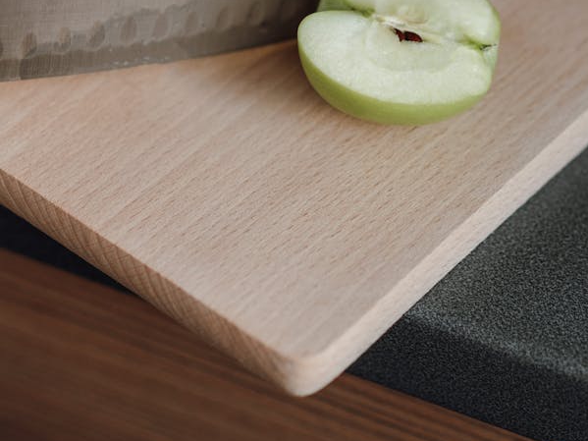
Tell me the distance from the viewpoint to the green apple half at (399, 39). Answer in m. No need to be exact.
0.62 m.
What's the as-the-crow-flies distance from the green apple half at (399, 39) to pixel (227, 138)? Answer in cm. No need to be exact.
7 cm.
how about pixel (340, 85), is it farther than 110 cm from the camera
No.
